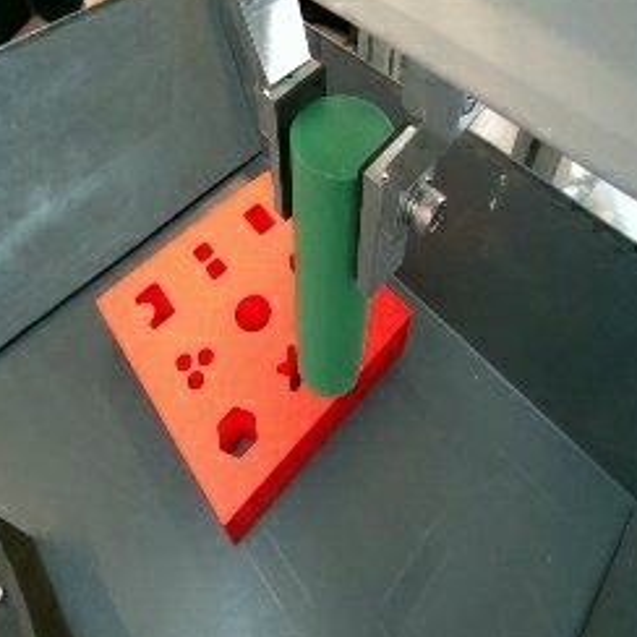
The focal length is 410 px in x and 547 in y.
Checking: how far is the spot at (387, 233) from my camera right now, in inches?
Approximately 4.5 inches
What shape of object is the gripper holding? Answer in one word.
Cylinder
The red board @ (236, 335) and the green peg @ (335, 257): distance, in inches?
Approximately 10.8 inches
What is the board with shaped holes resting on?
The board is resting on a flat grey surface.
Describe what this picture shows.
A metal gripper holds a green cylinder upright over a red board with variously shaped holes, on a grey surface with raised dark panels behind it.
Give me the range from the camera to the red board @ (236, 335). (in inches)
Approximately 15.4 inches
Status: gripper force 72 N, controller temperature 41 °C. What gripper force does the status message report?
72 N
What is the distance between the camera and the spot at (280, 499), in inches?
Approximately 14.6 inches
